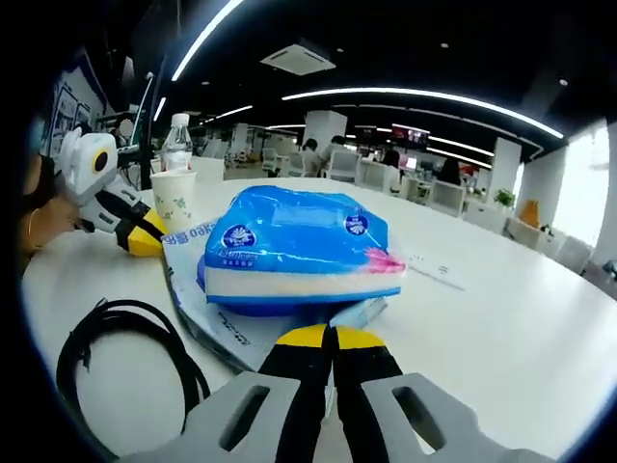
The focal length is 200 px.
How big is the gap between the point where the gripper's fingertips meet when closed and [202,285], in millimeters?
108

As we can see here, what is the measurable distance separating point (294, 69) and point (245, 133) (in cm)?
230.5

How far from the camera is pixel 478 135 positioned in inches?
150.62

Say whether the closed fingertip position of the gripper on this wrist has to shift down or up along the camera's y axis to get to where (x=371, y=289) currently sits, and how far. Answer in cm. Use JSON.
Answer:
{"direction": "up", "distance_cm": 2.3}

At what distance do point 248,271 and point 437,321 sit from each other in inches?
6.60

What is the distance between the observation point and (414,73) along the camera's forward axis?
2.582m

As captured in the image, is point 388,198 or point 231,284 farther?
point 388,198

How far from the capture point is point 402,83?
307.5 cm

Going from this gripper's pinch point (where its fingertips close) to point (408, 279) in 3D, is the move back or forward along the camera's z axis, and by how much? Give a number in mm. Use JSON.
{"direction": "forward", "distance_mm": 101}

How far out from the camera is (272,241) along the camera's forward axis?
10.6 cm

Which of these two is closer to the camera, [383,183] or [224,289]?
[224,289]

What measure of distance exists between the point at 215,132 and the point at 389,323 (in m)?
6.046

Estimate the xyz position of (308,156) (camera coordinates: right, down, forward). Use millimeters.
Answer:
(-357, -1412, 3490)

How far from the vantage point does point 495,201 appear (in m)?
2.666

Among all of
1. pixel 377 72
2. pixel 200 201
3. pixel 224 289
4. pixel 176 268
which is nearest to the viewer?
pixel 224 289

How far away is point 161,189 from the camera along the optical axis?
0.637 ft

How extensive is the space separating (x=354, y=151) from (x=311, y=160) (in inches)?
35.55

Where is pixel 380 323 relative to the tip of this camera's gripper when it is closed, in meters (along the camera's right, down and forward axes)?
(0.031, 0.017, 0.027)

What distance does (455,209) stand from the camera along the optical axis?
7.124 ft

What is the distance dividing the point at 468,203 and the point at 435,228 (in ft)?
8.324

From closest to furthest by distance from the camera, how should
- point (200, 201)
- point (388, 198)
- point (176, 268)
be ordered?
point (176, 268) → point (200, 201) → point (388, 198)

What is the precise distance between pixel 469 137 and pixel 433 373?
5877mm

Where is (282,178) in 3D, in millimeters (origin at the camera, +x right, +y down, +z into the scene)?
(-192, -236, 821)

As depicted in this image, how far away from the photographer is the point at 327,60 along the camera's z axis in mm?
2595

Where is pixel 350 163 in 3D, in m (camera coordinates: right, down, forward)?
(0.325, -1.086, 2.962)

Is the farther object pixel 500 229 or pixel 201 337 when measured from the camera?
pixel 500 229

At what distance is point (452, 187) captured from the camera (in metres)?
2.100
